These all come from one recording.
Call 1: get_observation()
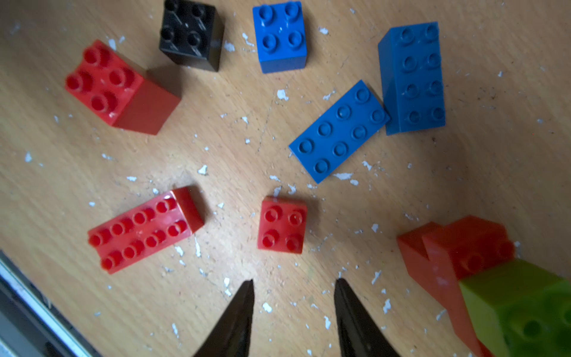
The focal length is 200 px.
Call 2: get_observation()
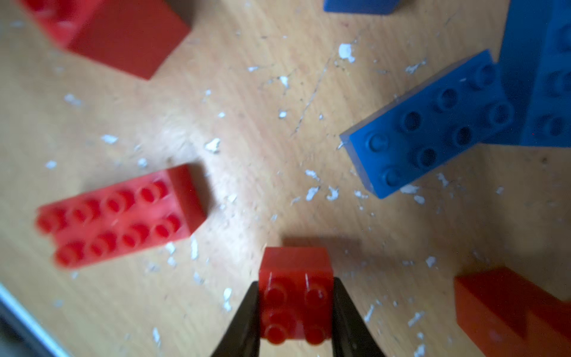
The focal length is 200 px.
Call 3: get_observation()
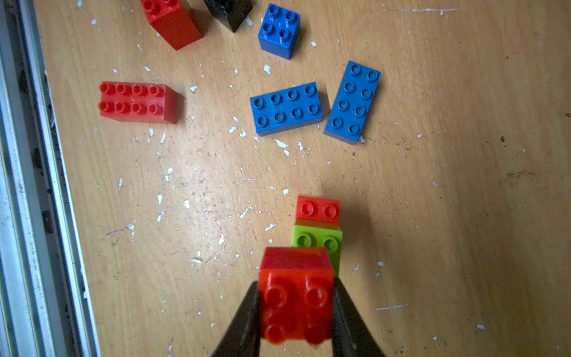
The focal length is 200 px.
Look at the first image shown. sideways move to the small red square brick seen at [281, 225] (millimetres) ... 6 to the left
